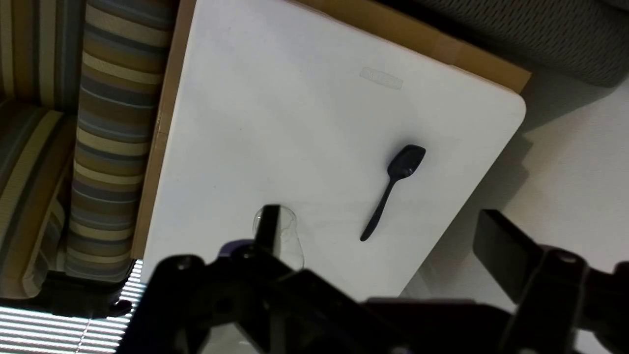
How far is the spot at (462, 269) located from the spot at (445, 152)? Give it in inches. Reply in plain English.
In the real scene, the spot at (462, 269) and the spot at (445, 152) are separated by 19.1 in, point to point.
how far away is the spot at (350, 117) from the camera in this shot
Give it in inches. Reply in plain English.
The estimated depth of the spot at (350, 117) from the camera is 24.6 in.
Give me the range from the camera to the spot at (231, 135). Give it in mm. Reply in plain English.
The spot at (231, 135) sits 610 mm from the camera.
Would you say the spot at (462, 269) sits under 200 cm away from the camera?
yes
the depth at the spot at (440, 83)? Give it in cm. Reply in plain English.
The distance between the lens and the spot at (440, 83) is 61.4 cm.
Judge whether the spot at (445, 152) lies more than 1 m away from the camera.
no
